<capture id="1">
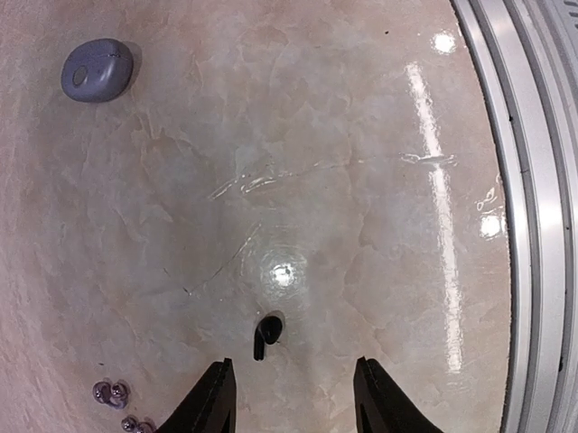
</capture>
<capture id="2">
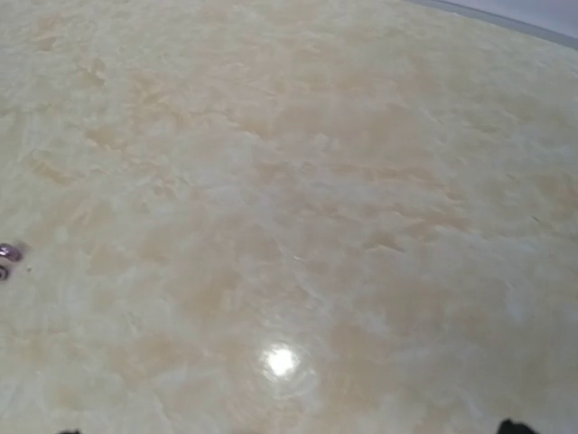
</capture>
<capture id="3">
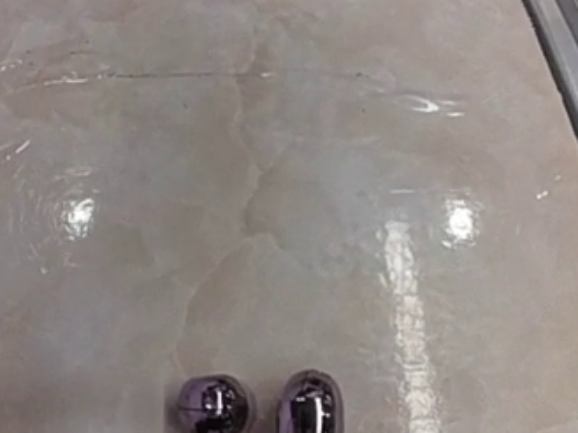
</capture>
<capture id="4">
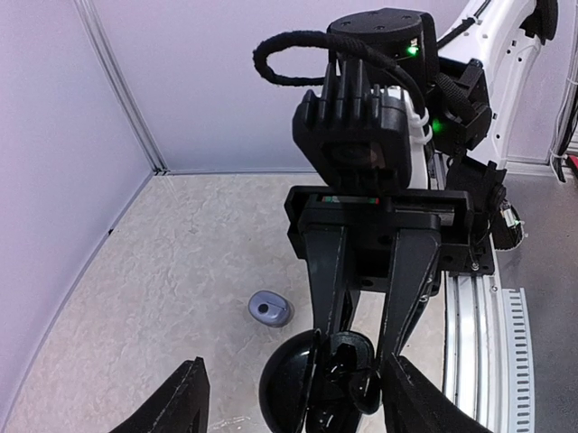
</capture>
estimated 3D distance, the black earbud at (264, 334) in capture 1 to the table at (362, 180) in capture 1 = 4 in
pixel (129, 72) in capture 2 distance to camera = 17 in
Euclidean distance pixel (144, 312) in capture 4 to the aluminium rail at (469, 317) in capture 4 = 20 in
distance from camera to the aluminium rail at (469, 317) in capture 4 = 15 in
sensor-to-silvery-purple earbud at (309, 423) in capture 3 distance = 4 in
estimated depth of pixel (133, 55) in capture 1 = 8 in
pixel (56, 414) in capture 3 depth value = 4 in
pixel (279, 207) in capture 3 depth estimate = 5 in
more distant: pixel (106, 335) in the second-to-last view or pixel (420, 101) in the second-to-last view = pixel (420, 101) in the second-to-last view
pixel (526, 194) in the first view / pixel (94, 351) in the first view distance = 13 in
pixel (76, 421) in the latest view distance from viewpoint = 14 in
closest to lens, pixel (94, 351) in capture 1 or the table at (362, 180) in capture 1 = the table at (362, 180) in capture 1
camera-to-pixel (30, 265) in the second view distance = 13 in
